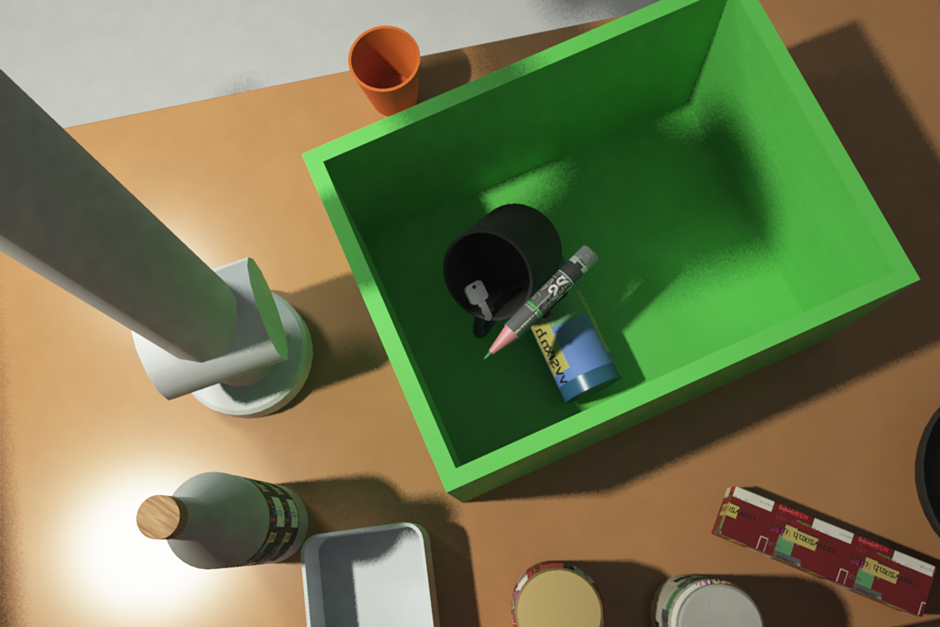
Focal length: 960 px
real distance the cup located at <386, 67> to the point at <169, 40> (mm):
927
distance between the box located at <825, 551> and the bottle located at <226, 521> (mm):
530
depth of the box located at <825, 551> (mm):
870
the bottle located at <226, 521> z distance from camera (mm):
724
measured depth of the cup located at <386, 67> (mm):
1026
the point at <127, 54> distance from viewpoint (mm):
1782
camera range to the marker located at <544, 298> (mm):
826
nearer to lens (the point at <659, 374> / the point at <169, 40>):
point at <659, 374>
